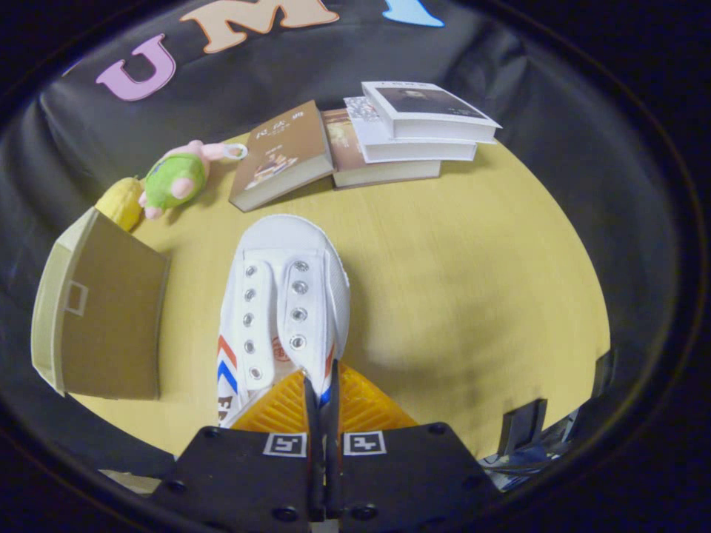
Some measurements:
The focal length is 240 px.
depth at the spot at [408, 140] (meters): 0.28
the spot at [336, 382] depth (meters): 0.11
depth of the spot at [121, 272] (meters): 0.21
